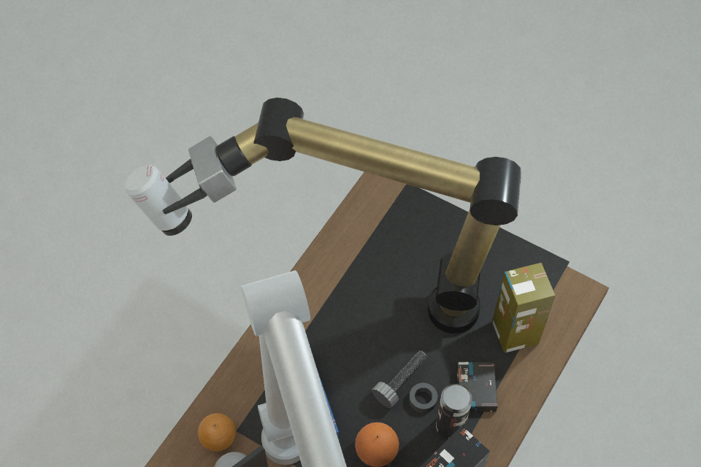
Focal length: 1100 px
Give the depth of the spot at pixel <239, 169> relative to the camera. 189cm or so.
Answer this for the image: the spot at pixel <82, 164> closer to the camera than the can at <453, 409>? no
how far away is the bolt at <389, 390> from the camera in this shot It's about 197cm away.
In this picture, how far from the camera is the box at <523, 307>? Roughly 191cm from the viewpoint.
What is the depth value of the jar at <157, 199>? It's about 187cm away.
What distance is the spot at pixel <413, 163> from the camera at? Roughly 176cm.
Roughly how far is the bolt at <389, 390> from the box at <523, 307> in the actual scene? 28cm or so.
